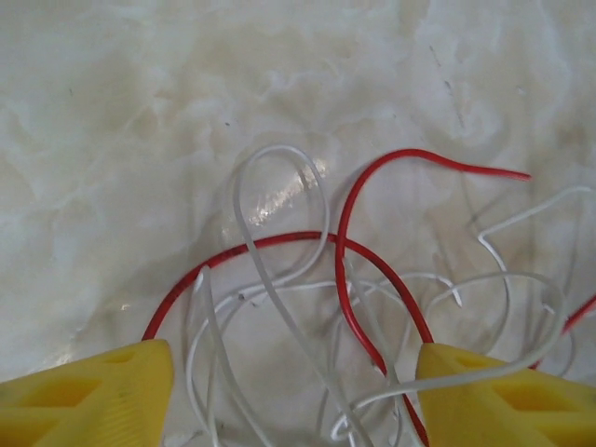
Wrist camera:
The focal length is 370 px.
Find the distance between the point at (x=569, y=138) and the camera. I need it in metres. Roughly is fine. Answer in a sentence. Judging by eye, the point at (x=569, y=138) is 0.18 m from the camera.
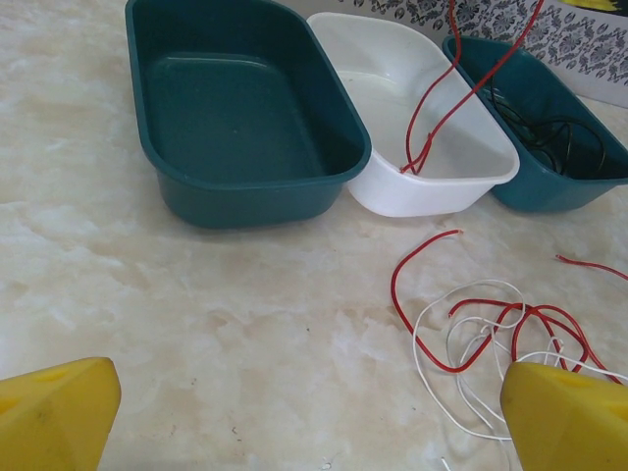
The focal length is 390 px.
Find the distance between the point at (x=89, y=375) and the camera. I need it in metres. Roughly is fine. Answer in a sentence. Judging by eye, the point at (x=89, y=375) is 0.08 m from the camera.
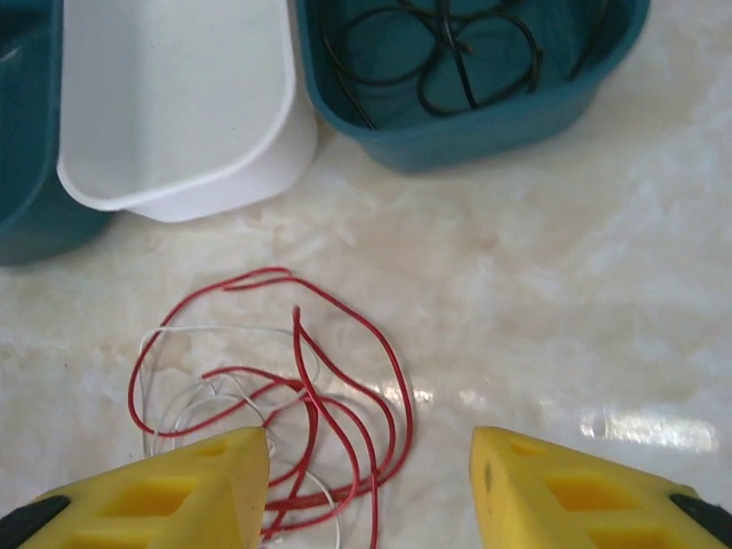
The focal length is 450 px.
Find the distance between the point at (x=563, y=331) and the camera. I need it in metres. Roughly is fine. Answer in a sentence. Judging by eye, the point at (x=563, y=331) is 0.24 m from the camera.
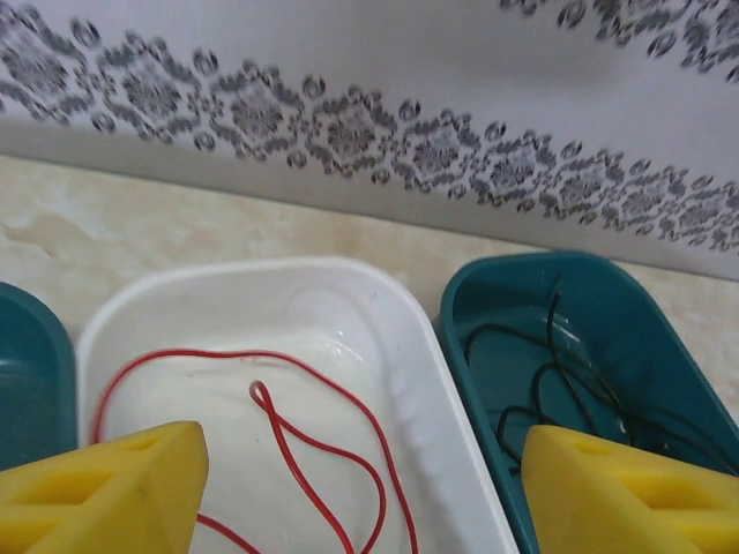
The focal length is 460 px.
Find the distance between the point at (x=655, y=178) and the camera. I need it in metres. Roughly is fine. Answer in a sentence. Judging by eye, the point at (x=655, y=178) is 0.33 m from the camera.
